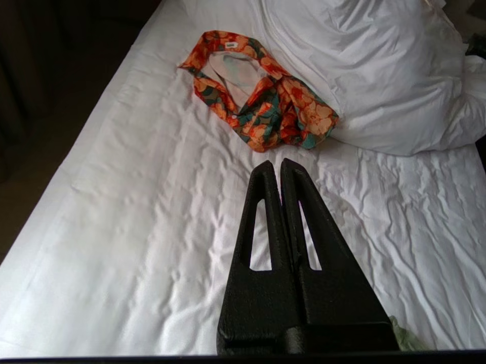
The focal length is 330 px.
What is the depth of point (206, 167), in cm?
78.7
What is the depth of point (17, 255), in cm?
57.8
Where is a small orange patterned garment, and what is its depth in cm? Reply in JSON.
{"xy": [274, 111], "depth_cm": 82.2}
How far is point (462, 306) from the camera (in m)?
0.747
